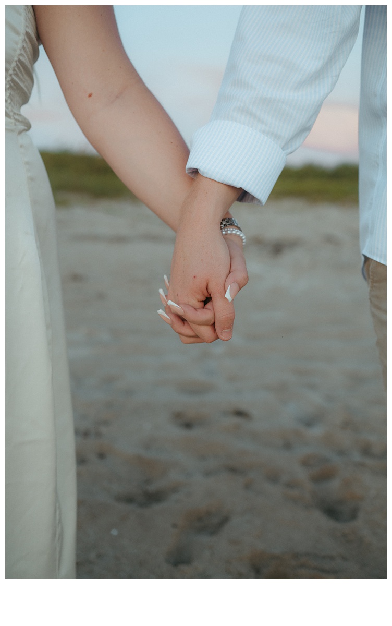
1. i need the depth for the rolled shirt cuff at x=236, y=158
(A) 25.4 centimetres (B) 52.5 centimetres (C) 12.3 centimetres (D) 108.4 centimetres
(D) 108.4 centimetres
2. Work out whether the surface at x=148, y=169 or the surface at x=31, y=477 is the more distant one.
(A) the surface at x=31, y=477 (B) the surface at x=148, y=169
(B) the surface at x=148, y=169
3. Where along the depth axis is the shirt sleeve at x=272, y=93, counting from the camera?
(A) 190.1 centimetres (B) 107.3 centimetres (C) 597.2 centimetres (D) 337.0 centimetres
(B) 107.3 centimetres
4. Taking 300 centimetres as the threshold, is the surface at x=171, y=168 beyond it from the camera?
(A) No (B) Yes
(A) No
5. Please report the distance between the lens and the surface at x=9, y=509.
(A) 206.3 centimetres (B) 104.1 centimetres (C) 52.5 centimetres (D) 26.5 centimetres
(B) 104.1 centimetres
6. From the rolled shirt cuff at x=236, y=158, how far is the shirt sleeve at x=272, y=93?
(A) 2.6 centimetres (B) 1.3 centimetres (C) 5.0 centimetres (D) 9.6 centimetres
(D) 9.6 centimetres
7. Determine the distance from the surface at x=171, y=168 to the surface at x=31, y=477.
(A) 96.6 centimetres (B) 136.2 centimetres (C) 68.6 centimetres (D) 48.7 centimetres
(D) 48.7 centimetres
8. Measure how far the surface at x=9, y=509 and the surface at x=148, y=169 are from each other.
(A) 73.8 centimetres (B) 52.6 centimetres
(B) 52.6 centimetres
